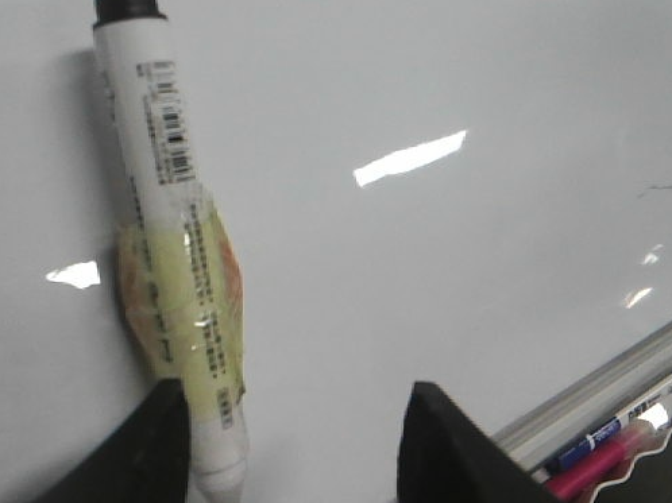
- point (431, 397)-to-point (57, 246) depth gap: 0.044 m
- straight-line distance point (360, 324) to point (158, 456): 0.119 m
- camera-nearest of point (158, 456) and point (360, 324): Point (158, 456)
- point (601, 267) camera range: 0.272 m
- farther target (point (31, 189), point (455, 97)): Point (455, 97)
